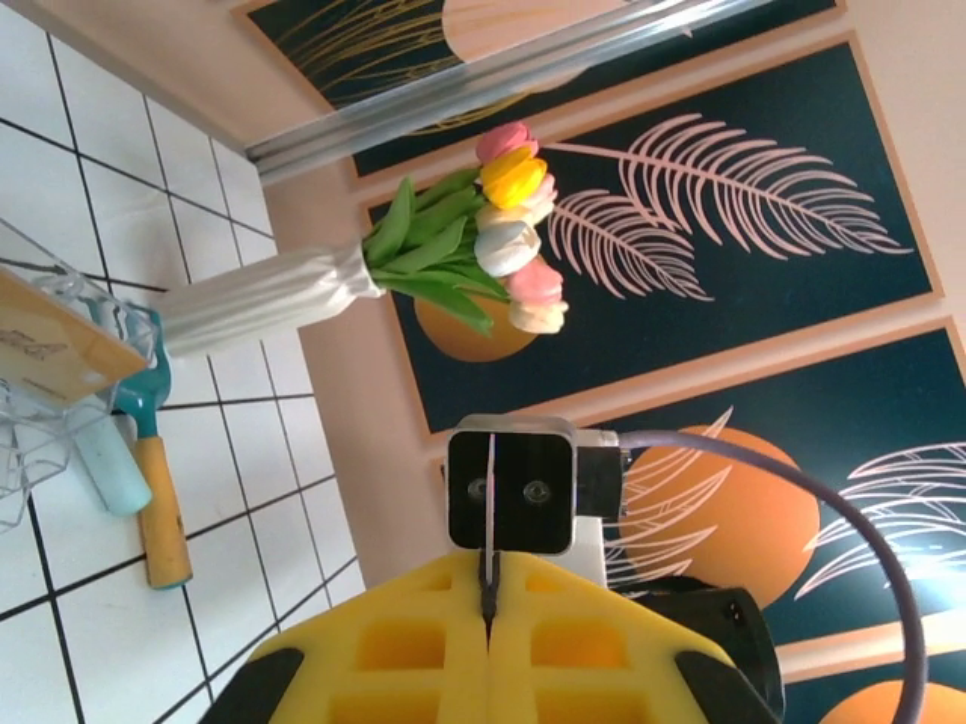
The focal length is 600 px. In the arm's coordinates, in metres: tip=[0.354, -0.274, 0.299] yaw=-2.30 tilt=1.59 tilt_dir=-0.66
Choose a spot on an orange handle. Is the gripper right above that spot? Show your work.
Orange handle: at (151, 506)
Where the gripper would land: left of the picture
Offset right in the picture ≈ 0.086 m
Offset up in the picture ≈ 0.252 m
Picture right, in the arm's axes = (cos(yaw), sin(yaw)) = (cos(-2.30), sin(-2.30)) = (-0.666, -0.746)
Picture up, in the arm's axes = (-sin(yaw), cos(yaw)) = (0.746, -0.666)
Move = offset right × picture right + offset up × picture up = 0.086 × (-0.666, -0.746) + 0.252 × (0.746, -0.666) = (0.131, -0.232) m
Target = tip + move = (0.354, -0.274) + (0.131, -0.232) = (0.485, -0.506) m
Distance to move = √(0.131² + (-0.232)²) = 0.266 m
Lined up (within 0.02 m)? 0.266 ≥ 0.02, so no
